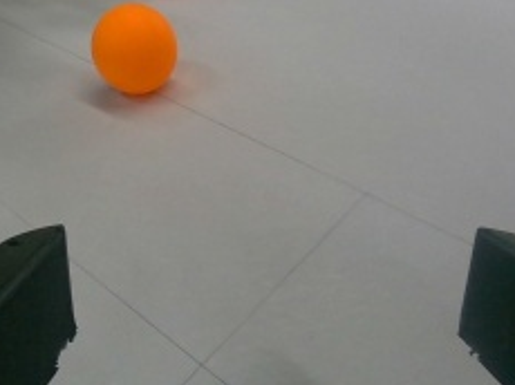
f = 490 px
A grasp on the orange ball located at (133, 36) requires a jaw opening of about 3.7 centimeters.
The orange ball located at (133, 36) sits 21.2 centimeters from the camera.
